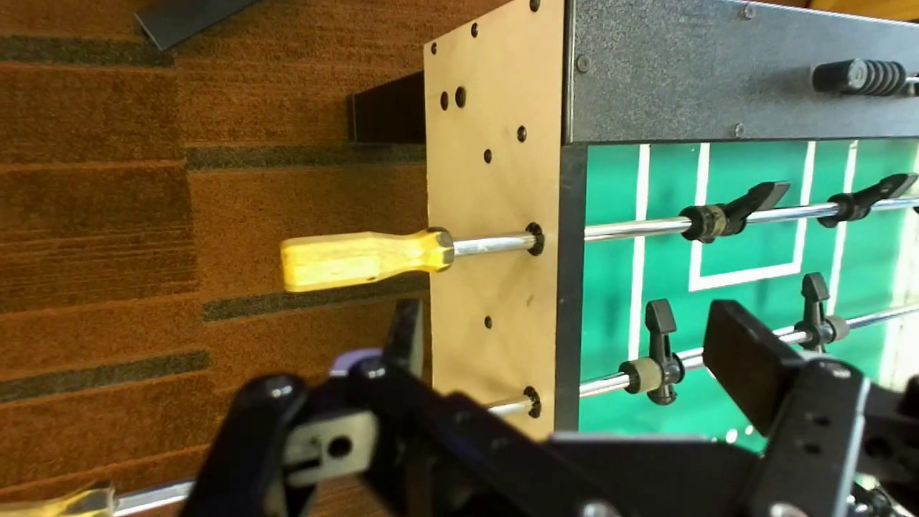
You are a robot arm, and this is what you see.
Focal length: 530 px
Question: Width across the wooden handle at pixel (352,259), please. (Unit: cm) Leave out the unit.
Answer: 3.6

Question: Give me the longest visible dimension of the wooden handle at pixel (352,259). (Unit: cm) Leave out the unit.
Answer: 12.4

